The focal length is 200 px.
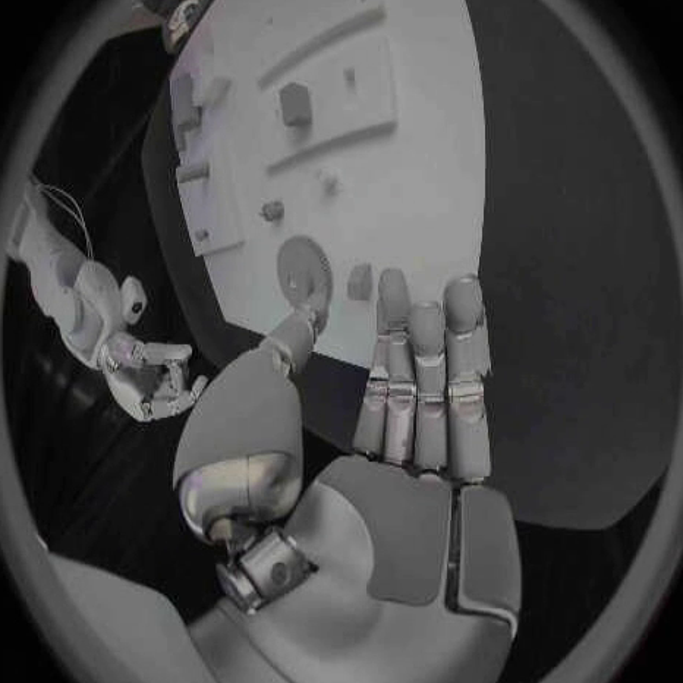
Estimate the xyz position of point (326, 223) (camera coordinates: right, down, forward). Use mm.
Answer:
(-12, -75, 149)

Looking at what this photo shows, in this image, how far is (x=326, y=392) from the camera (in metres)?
0.272

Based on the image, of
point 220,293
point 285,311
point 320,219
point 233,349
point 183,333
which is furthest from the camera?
point 183,333

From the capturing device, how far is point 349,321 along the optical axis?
0.183 metres

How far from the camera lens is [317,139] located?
0.113 m

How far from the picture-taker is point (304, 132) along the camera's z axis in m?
0.114

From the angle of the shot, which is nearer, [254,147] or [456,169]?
[456,169]

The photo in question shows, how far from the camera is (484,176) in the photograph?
8.1 centimetres

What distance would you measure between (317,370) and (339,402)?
0.047 metres

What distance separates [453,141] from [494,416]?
184mm

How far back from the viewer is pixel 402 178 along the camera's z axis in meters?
0.107

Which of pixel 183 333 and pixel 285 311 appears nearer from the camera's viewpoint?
pixel 285 311

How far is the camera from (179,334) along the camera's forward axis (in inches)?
44.00

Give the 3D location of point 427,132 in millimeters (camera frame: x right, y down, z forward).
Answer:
(49, -98, 86)

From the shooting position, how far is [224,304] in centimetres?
31.7

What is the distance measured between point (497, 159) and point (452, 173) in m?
0.029

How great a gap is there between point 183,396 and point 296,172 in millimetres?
271

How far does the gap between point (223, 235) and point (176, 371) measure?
0.164 metres

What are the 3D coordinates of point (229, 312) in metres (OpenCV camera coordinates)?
(-0.198, -0.041, 0.322)

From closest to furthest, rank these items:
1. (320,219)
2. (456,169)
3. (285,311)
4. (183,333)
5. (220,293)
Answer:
(456,169)
(320,219)
(285,311)
(220,293)
(183,333)

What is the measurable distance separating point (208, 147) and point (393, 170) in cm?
20.5

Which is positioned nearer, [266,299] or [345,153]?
[345,153]

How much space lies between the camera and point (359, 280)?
13.4 cm
